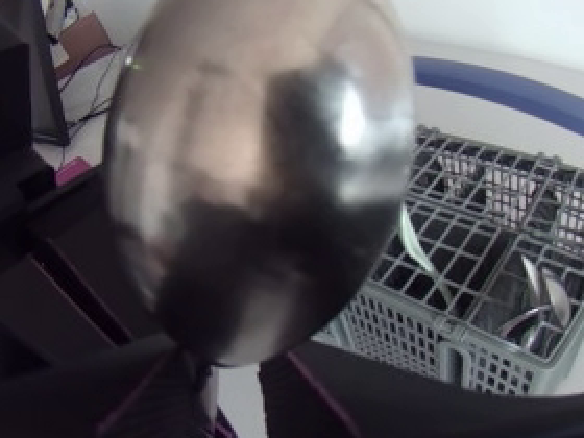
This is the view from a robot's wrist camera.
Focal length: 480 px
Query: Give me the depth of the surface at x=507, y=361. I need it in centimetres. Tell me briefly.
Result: Approximately 21.4 cm.
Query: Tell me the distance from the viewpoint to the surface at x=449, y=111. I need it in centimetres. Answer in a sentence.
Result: That's 58.1 cm.
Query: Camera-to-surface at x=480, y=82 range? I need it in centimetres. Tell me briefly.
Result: Around 20.5 cm.
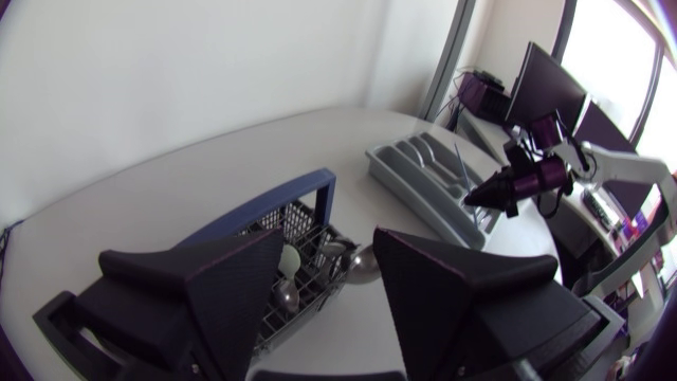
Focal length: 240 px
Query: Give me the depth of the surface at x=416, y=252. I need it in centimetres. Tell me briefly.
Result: Approximately 7.1 cm.
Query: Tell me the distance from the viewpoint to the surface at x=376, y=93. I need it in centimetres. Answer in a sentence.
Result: That's 99.5 cm.
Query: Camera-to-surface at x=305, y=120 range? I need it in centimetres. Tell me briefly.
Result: Around 74.2 cm.
